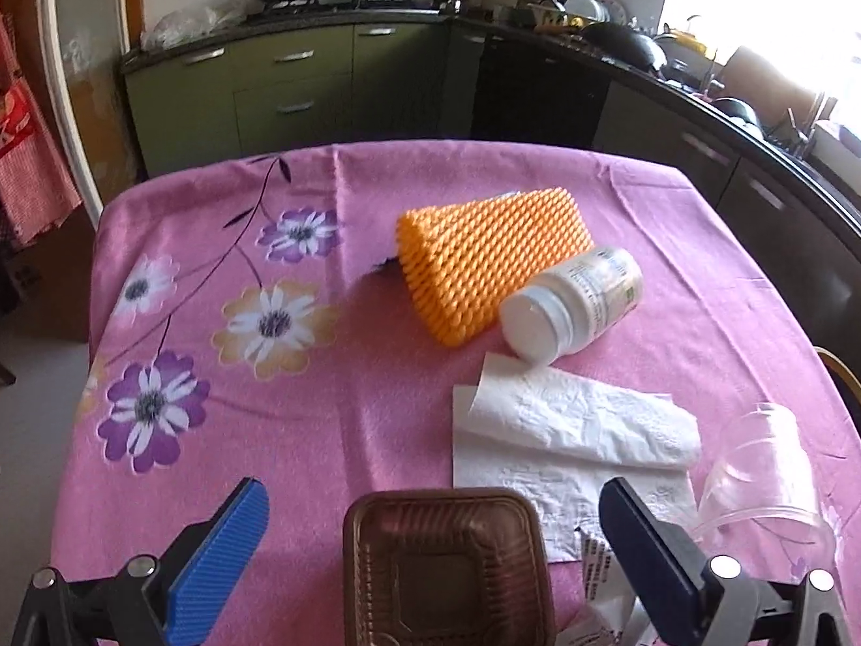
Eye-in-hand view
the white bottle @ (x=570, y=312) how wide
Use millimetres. Roughly 42 millimetres.
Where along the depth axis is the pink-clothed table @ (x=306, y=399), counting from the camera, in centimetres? The depth is 18.4 centimetres.
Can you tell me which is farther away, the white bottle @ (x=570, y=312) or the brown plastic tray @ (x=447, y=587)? The white bottle, it's more distant.
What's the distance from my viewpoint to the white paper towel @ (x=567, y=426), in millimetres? 179 millimetres.
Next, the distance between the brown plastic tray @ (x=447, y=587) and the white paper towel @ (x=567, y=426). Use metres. Best guess: 0.090 metres.
